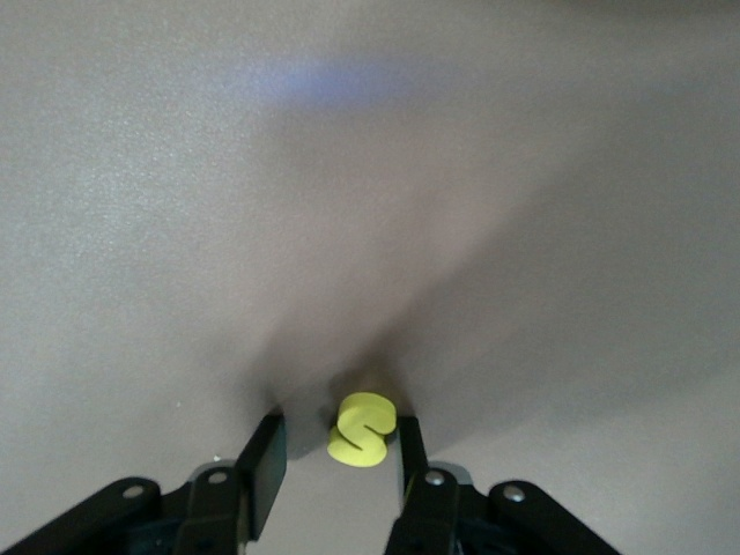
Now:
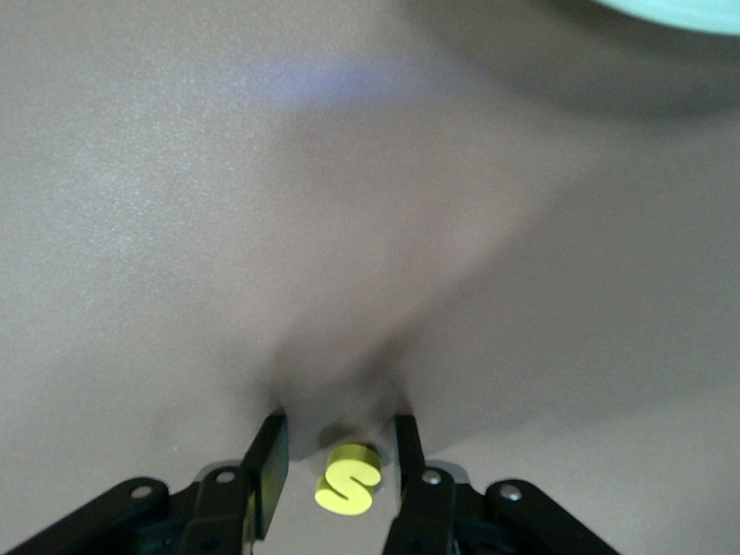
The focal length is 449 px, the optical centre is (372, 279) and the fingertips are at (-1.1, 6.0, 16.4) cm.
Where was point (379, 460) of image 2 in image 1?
[393, 412]
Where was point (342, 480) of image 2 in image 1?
[355, 428]
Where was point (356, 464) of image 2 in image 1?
[369, 410]
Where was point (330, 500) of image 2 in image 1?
[342, 451]
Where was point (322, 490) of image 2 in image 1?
[334, 441]
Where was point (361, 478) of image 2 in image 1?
[375, 425]
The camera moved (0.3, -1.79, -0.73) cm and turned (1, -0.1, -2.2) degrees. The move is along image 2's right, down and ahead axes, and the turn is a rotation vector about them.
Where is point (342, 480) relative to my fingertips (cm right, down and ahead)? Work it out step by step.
In image 1: (355, 428)
Lens distortion: small
Corrected for the turn = (355, 428) rotated by (-1, 0.1, 2.2) degrees = (350, 436)
Parallax in y = 436 - 480 = -44 px
Pixels from centre = 436 - 279 = 157 px
Depth = (focal length * move down - pixels from centre * move ahead) / parallax = (449 * (-1.79) - 157 * (-0.73)) / (-44) = (-803.71 - (-114.61)) / (-44) = -689.1 / (-44) = 15.7 cm
Right of the camera = (x - centre x) * depth / focal length = (342 - 372) * 15.7 / 449 = -1.0 cm
Down from the camera = (y - centre y) * depth / focal length = (480 - 279) * 15.7 / 449 = 7.0 cm
From the fingertips = (right, down, depth) - fingertips = (-1.0, 7.0, 15.7) - (-1.1, 6.0, 16.4) = (0.1, 1.0, -0.7) cm
Between the fingers? maybe
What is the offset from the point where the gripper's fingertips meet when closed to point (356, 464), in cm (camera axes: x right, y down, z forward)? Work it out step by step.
In image 1: (369, 410)
Lens distortion: small
Corrected for the turn = (369, 410) rotated by (-1, 0.1, 2.2) degrees = (365, 418)
Parallax in y = 418 - 464 = -46 px
Pixels from centre = 418 - 279 = 139 px
Depth = (focal length * move down - pixels from centre * move ahead) / parallax = (449 * (-1.79) - 139 * (-0.73)) / (-46) = (-803.71 - (-101.47)) / (-46) = -702.24 / (-46) = 15.3 cm
Right of the camera = (x - centre x) * depth / focal length = (356 - 372) * 15.3 / 449 = -0.5 cm
Down from the camera = (y - centre y) * depth / focal length = (464 - 279) * 15.3 / 449 = 6.3 cm
From the fingertips = (right, down, depth) - fingertips = (-0.5, 6.3, 15.3) - (-1.1, 6.0, 16.4) = (0.6, 0.3, -1.1) cm
Between the fingers? yes
